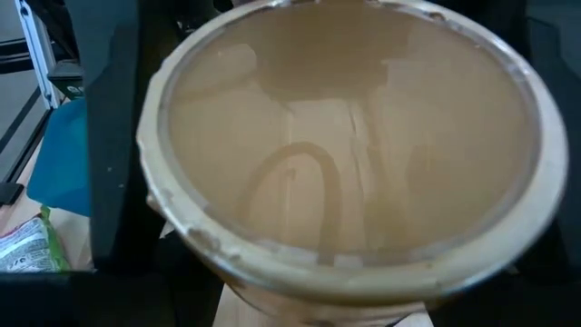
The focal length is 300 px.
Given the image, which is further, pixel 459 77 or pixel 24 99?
pixel 24 99

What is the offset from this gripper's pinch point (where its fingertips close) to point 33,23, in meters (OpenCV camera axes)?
(-0.375, -0.220, 0.306)

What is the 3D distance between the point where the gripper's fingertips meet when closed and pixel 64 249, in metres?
0.32

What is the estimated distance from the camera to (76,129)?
33.8 centimetres

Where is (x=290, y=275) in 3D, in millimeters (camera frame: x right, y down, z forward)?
(0, 17, 46)

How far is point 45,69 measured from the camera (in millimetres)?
426

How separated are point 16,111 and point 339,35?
0.56m

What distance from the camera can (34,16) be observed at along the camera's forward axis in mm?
417

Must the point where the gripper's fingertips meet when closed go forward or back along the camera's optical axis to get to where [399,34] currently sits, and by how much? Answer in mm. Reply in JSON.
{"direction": "back", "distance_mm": 31}

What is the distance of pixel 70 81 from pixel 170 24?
0.33 metres

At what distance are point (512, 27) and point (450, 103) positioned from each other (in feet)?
0.07

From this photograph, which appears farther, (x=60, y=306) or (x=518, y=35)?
(x=518, y=35)

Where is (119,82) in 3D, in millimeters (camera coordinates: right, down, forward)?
(-36, -18, 62)

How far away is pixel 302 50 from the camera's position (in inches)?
3.15

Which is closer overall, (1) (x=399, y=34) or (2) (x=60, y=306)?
(2) (x=60, y=306)

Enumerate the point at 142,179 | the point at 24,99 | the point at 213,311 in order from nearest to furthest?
the point at 142,179 < the point at 213,311 < the point at 24,99

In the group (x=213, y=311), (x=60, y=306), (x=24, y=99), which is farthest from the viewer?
(x=24, y=99)

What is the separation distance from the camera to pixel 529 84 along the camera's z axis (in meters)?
0.06

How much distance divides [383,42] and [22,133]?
0.53 m

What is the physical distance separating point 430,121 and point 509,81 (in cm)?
1.7

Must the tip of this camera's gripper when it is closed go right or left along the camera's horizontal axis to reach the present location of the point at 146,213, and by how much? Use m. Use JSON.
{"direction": "left", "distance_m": 0.040}

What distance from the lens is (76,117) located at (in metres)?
0.34

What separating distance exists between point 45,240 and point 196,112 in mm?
309

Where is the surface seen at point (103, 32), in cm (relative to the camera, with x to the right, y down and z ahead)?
(-4.2, -3.0, 6.6)

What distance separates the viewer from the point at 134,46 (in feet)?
0.21

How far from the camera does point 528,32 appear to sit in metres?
0.06

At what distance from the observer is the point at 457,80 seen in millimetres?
70
